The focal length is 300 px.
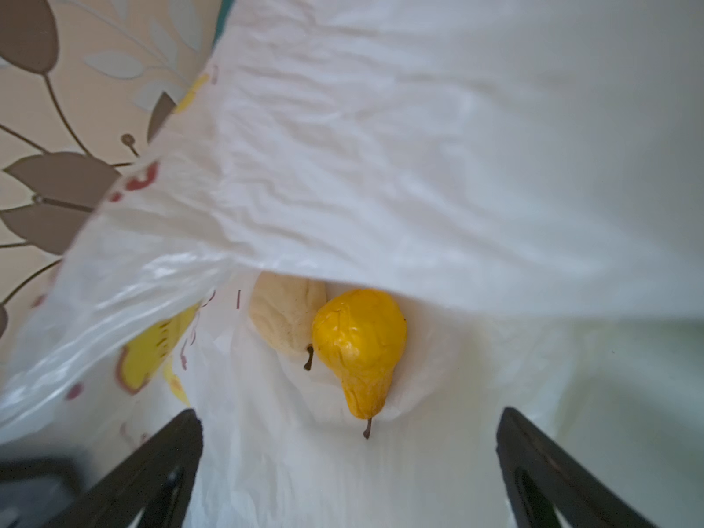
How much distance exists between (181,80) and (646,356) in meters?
0.624

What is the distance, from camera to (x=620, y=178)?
0.145 meters

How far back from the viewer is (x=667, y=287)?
131 mm

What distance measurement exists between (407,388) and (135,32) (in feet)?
1.887

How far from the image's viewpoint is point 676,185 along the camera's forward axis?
132mm

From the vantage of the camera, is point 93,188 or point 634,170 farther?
point 93,188

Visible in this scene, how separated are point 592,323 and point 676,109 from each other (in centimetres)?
9.6

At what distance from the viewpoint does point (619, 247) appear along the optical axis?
0.467 ft

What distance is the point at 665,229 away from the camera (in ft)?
0.437

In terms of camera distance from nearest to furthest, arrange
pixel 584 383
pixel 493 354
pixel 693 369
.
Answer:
1. pixel 693 369
2. pixel 584 383
3. pixel 493 354

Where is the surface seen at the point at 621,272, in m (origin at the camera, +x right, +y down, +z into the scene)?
(0.125, 0.003, 0.141)

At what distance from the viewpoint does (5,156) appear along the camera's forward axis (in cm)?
37.5

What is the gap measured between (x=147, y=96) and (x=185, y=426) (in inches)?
21.34

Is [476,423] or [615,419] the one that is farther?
[476,423]

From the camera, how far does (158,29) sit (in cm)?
43.6

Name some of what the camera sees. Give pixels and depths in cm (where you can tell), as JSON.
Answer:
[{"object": "cream pear", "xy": [280, 314]}, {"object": "orange-yellow pear", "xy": [357, 348], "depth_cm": 18.4}]

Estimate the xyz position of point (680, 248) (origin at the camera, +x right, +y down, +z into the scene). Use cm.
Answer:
(13.9, -0.6, 12.9)

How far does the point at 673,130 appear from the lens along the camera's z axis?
13.5 cm
